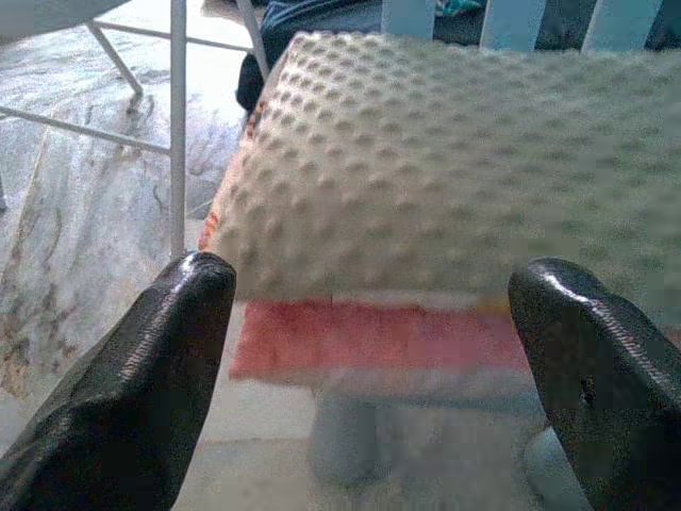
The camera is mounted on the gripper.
distance from camera to the point at (295, 400)?

57.6 cm.

farther from camera: the point at (235, 223) or the point at (421, 476)?

The point at (421, 476).

Taking depth into account, what's the distance between the point at (295, 400) and the point at (421, 476)?

18.3 cm.

Relative to the camera, is the point at (311, 230) farther off than the point at (529, 351)?

Yes.

